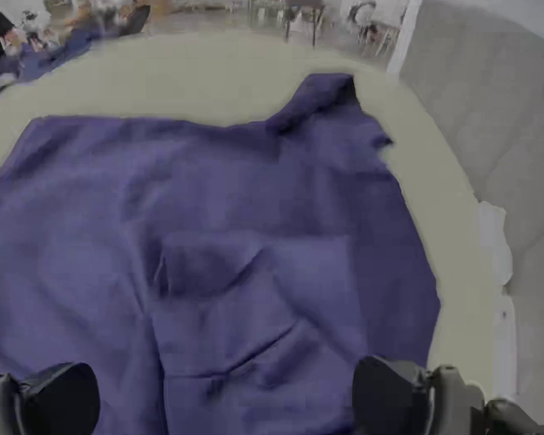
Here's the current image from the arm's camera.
**Question:** Looking at this photo, what's the depth of the point at <349, 243>?
**Answer:** ~22.9cm

**Question:** Looking at this photo, what's the depth of the point at <290, 131>?
**Answer:** ~31.3cm

**Question:** Looking at this photo, what's the depth of the point at <211, 390>?
**Answer:** ~13.1cm

**Question:** Looking at this photo, what's the depth of the point at <171, 171>?
**Answer:** ~24.0cm

